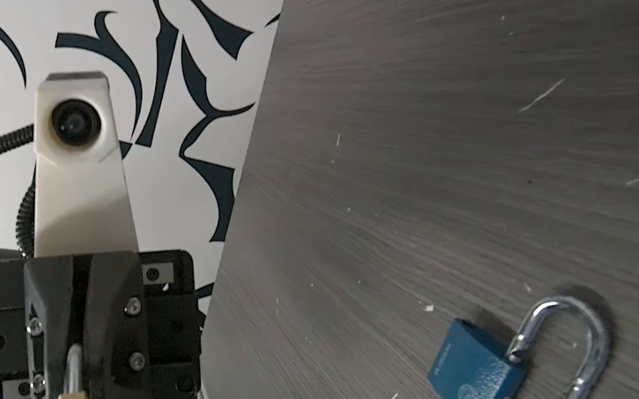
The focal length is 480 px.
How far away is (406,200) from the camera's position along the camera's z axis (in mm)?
353

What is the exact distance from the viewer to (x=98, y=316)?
143mm

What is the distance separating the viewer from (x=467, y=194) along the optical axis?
12.12 inches

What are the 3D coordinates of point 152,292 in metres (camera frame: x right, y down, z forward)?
(-0.077, 0.042, 0.215)

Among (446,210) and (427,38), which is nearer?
(446,210)

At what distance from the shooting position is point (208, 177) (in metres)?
0.73

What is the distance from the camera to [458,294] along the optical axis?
0.979 feet

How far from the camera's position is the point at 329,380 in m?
0.38

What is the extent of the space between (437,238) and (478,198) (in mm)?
33

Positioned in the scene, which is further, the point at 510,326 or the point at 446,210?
the point at 446,210

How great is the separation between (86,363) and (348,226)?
0.30 m

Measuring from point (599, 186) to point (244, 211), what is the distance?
1.427 feet

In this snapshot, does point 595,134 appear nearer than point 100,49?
Yes

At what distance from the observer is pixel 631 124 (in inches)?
9.59

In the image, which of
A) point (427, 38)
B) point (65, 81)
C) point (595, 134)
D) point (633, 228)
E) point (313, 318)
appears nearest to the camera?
point (65, 81)

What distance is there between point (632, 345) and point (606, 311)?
14 mm

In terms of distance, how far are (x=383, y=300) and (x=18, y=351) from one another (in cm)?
23.8

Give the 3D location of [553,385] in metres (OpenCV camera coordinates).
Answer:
(0.090, 0.073, 0.244)

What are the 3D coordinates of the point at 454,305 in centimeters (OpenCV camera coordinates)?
(6.6, 5.4, 29.9)

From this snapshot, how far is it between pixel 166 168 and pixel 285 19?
257 mm

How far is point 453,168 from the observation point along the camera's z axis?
0.32m

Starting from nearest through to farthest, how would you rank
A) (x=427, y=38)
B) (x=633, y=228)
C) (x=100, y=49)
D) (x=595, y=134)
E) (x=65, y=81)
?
1. (x=65, y=81)
2. (x=633, y=228)
3. (x=595, y=134)
4. (x=427, y=38)
5. (x=100, y=49)

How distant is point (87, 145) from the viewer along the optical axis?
185mm
